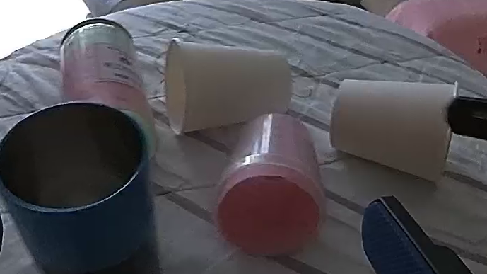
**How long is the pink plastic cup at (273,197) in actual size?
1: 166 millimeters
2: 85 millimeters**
2: 85 millimeters

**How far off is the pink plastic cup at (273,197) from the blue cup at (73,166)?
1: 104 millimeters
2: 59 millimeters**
1: 104 millimeters

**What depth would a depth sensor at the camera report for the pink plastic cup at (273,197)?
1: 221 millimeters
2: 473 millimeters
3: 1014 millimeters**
1: 221 millimeters

